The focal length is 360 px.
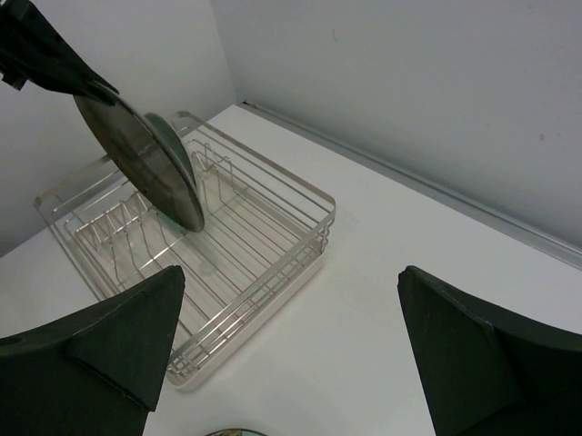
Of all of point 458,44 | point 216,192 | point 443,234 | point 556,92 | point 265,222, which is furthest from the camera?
point 216,192

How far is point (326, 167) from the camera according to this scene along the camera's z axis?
0.732 metres

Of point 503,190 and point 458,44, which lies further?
point 503,190

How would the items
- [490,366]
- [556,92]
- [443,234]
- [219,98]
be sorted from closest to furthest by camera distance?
[490,366] → [556,92] → [443,234] → [219,98]

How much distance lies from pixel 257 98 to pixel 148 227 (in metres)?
0.488

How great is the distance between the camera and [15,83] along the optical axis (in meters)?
0.391

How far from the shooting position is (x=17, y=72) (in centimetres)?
38.0

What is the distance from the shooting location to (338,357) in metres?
0.484

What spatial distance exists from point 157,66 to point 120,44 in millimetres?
96

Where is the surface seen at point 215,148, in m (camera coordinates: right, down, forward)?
(-0.187, -0.168, 0.810)

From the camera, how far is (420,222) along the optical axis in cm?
61.4

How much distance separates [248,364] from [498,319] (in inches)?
17.94

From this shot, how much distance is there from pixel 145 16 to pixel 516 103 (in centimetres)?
75.5

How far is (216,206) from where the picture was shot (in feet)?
2.232

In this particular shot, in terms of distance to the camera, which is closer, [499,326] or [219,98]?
[499,326]

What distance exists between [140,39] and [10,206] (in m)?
0.458

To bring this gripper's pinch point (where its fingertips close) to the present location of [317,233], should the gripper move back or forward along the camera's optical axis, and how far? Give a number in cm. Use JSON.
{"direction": "forward", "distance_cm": 34.7}

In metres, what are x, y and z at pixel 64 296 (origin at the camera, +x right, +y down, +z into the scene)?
(-0.403, 0.128, 0.610)

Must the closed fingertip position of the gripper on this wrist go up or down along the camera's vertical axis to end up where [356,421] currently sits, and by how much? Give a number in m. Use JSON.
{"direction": "down", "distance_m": 0.221}

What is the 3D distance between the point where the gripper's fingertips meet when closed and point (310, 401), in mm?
368

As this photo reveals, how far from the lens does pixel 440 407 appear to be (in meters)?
0.109

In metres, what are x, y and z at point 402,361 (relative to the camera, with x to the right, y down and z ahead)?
(0.139, 0.184, 0.471)

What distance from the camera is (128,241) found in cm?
64.4

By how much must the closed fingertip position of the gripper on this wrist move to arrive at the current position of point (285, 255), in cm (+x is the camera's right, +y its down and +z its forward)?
(-1.3, 1.9, 29.4)

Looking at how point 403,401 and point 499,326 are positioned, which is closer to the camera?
point 499,326

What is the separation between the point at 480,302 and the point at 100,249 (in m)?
0.680

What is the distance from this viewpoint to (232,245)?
0.617m
